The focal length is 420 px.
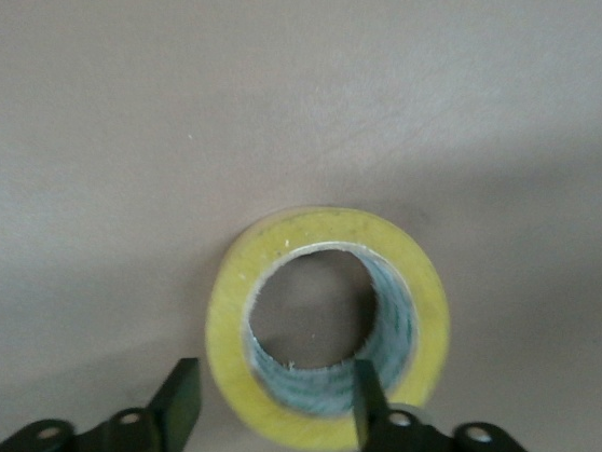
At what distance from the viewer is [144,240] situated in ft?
0.694

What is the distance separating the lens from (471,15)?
0.238 m

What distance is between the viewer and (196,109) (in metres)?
0.213

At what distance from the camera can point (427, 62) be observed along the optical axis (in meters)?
0.235

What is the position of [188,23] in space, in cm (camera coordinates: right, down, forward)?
(-5.6, -10.1, 21.1)

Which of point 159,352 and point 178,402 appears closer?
point 178,402

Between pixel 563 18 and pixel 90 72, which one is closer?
pixel 90 72

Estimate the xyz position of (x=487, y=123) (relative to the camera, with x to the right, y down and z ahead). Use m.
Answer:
(0.108, -0.059, 0.243)

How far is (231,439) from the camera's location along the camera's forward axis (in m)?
0.224

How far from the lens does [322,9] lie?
8.77 inches

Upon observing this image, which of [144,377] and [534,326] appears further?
[534,326]

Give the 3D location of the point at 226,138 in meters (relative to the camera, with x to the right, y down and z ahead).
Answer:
(-0.039, -0.045, 0.217)

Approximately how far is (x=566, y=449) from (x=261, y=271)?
0.807 feet

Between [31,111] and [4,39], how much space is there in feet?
0.111

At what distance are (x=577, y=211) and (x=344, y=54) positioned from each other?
0.173 m

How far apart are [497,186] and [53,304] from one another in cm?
25.1

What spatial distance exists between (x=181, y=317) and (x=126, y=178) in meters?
0.076

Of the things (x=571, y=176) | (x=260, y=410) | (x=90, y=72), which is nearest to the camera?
(x=260, y=410)

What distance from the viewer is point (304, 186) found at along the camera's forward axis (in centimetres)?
22.5

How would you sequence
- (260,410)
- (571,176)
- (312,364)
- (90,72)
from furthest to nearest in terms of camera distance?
(571,176) > (312,364) > (90,72) > (260,410)

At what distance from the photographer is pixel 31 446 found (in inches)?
3.89

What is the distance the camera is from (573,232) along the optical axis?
0.258 metres

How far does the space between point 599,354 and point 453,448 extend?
8.83 inches
